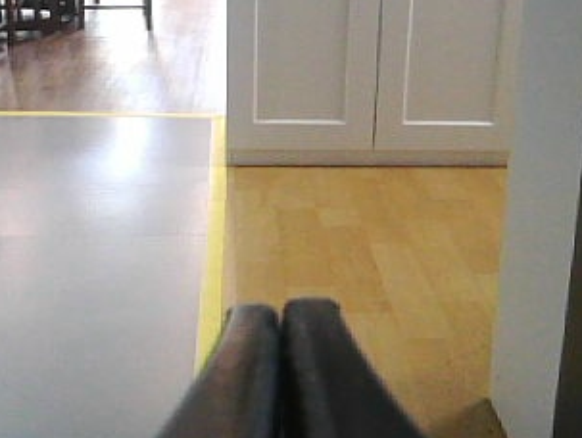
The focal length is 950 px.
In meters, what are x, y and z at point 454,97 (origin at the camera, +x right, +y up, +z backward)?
(0.459, 0.343, -2.655)

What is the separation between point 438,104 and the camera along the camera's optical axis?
8.720ft

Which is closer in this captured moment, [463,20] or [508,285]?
[508,285]

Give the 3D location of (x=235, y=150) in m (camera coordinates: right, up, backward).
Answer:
(-0.160, 0.193, -2.687)

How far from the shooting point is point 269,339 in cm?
10.7

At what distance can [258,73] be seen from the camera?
260.8 centimetres

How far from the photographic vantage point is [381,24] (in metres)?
2.57

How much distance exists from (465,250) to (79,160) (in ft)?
4.45

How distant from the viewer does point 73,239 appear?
8.042ft

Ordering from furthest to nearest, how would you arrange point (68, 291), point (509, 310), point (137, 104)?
point (137, 104)
point (68, 291)
point (509, 310)

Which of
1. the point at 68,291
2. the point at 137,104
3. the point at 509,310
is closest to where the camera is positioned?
the point at 509,310

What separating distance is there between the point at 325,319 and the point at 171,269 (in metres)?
2.19

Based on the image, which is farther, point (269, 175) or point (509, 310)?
point (269, 175)

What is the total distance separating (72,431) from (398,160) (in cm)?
135.1

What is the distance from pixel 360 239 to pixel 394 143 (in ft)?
1.63

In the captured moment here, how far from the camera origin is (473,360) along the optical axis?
181.6 cm

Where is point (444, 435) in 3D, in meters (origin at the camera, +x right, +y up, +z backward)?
(0.253, -0.355, -1.615)

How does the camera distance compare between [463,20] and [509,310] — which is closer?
[509,310]

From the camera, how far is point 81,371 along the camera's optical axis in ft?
6.12

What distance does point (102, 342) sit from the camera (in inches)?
77.36

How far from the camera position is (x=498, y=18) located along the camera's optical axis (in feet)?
8.50

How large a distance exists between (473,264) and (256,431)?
2.12 metres

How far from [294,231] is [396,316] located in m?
0.46
